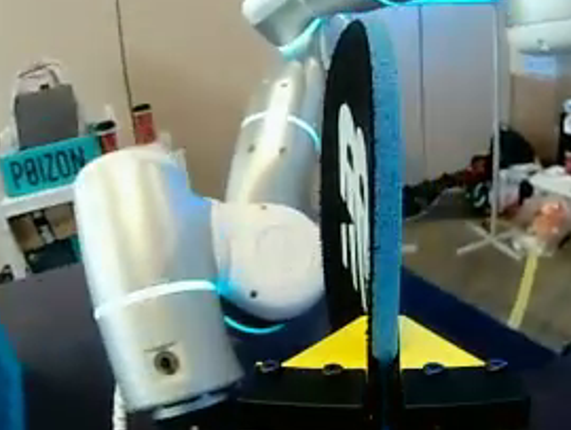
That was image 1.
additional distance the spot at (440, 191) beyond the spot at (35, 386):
2.2 meters
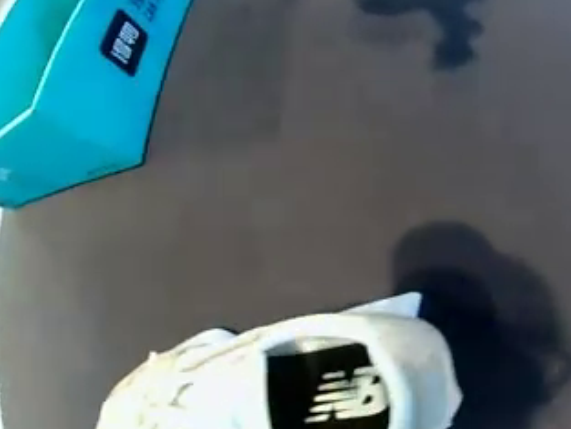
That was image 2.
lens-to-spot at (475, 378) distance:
0.2 meters
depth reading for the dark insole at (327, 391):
0.2 meters
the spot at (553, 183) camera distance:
0.2 meters
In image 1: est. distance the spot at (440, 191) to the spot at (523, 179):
0.6 meters
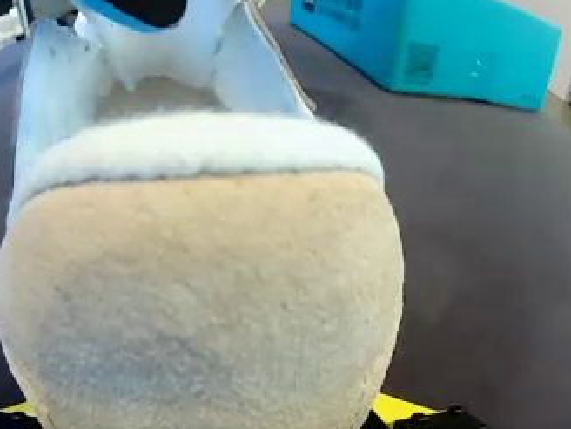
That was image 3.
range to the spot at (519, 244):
0.2 meters
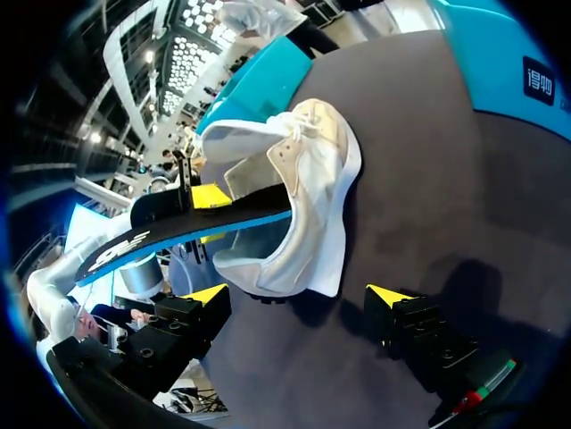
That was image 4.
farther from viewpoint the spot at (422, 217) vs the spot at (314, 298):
the spot at (314, 298)
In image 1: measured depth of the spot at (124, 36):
1.8 meters
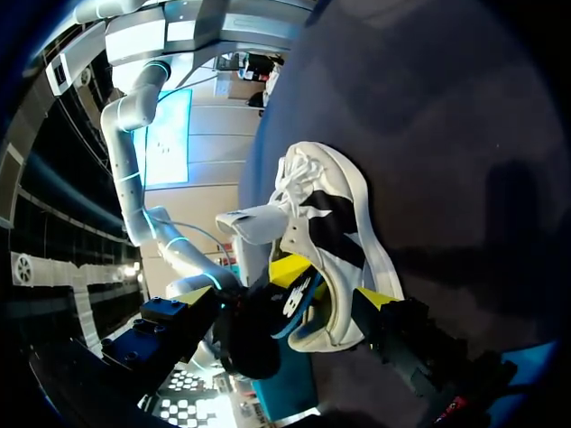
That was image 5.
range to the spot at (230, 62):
2.0 meters
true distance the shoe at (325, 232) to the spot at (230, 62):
3.0 meters
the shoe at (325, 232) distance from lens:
0.2 meters
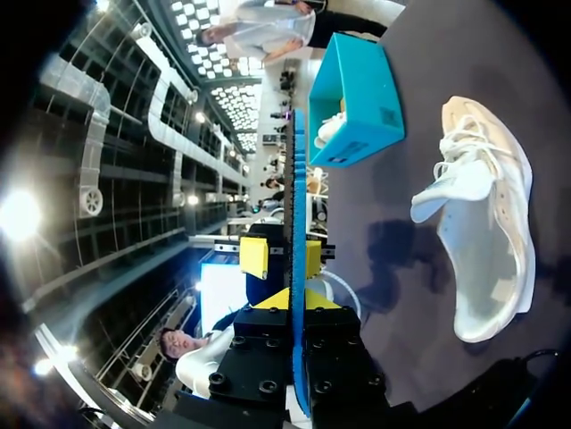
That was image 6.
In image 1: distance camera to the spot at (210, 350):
0.3 meters
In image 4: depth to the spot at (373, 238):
0.2 meters
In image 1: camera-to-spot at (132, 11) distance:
1.8 meters
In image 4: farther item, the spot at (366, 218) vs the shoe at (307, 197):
the spot at (366, 218)
